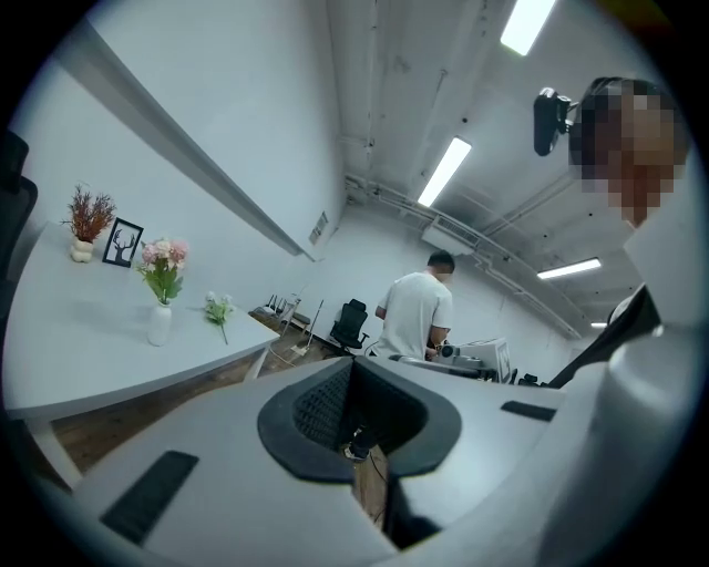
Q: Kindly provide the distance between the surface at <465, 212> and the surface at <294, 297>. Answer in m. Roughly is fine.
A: ~3.63 m
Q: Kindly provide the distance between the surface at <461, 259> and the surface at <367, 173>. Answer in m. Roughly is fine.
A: ~2.73 m
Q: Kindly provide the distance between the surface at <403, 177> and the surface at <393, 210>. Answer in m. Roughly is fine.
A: ~1.11 m
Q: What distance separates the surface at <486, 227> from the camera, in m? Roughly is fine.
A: Depth: 2.66 m.
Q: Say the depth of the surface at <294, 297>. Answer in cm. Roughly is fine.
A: About 313 cm.
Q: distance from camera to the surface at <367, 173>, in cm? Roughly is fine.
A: 244 cm.
